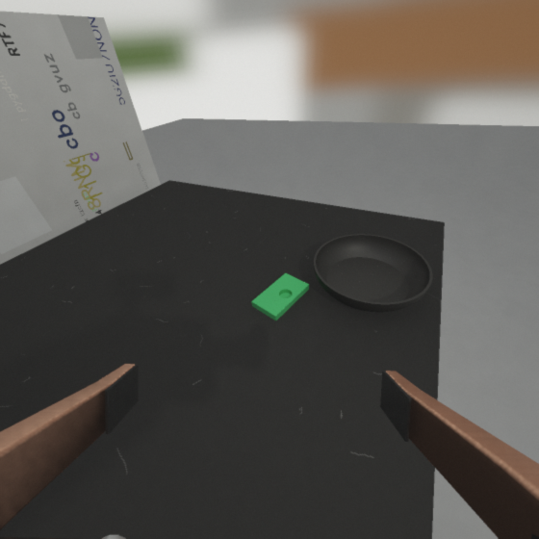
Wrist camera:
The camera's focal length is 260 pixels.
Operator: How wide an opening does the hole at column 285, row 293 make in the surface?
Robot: approximately 1.6 cm
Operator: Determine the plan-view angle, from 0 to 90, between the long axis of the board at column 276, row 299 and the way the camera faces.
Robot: approximately 44°
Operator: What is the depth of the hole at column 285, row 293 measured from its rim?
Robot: approximately 0.6 cm
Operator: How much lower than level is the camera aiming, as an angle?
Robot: approximately 39°
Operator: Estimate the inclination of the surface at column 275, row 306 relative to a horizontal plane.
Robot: approximately 1°
